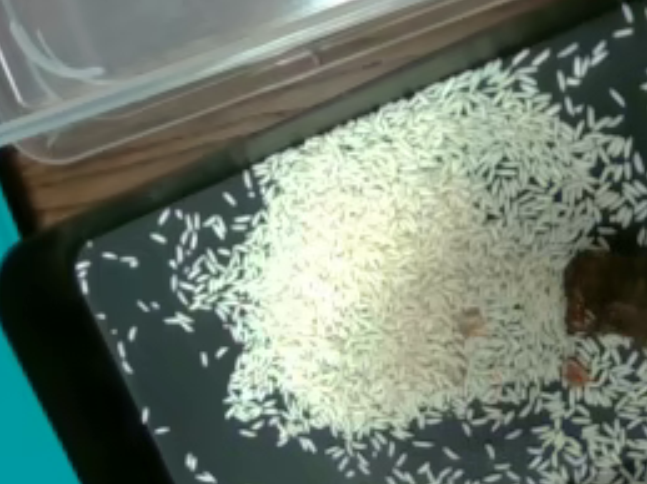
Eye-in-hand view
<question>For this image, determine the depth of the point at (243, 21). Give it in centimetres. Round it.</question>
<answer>about 28 cm</answer>
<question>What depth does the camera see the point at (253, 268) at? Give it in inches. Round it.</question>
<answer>about 12 in</answer>
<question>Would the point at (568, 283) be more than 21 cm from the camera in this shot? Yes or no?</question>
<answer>yes</answer>
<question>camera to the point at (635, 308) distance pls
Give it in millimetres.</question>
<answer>about 254 mm</answer>
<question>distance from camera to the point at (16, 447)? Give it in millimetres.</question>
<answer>about 336 mm</answer>
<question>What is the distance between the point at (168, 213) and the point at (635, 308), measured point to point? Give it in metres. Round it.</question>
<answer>about 0.16 m</answer>
